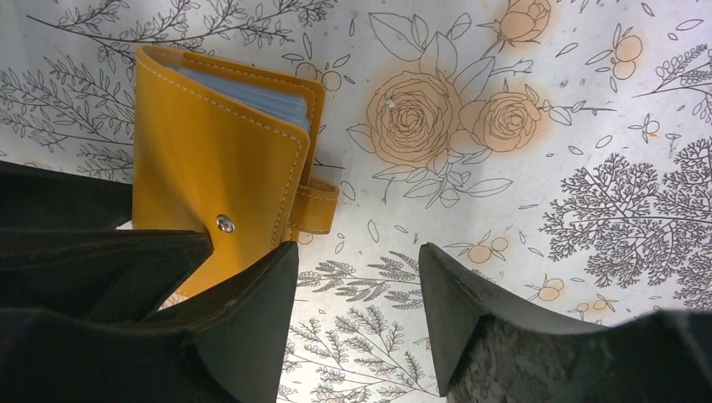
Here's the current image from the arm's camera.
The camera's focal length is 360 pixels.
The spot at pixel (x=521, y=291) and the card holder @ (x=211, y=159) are 166 millimetres apart.
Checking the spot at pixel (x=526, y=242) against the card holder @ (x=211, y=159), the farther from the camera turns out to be the spot at pixel (x=526, y=242).
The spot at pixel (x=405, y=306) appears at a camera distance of 200 millimetres.
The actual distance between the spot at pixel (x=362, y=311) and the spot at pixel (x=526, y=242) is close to 94 millimetres.
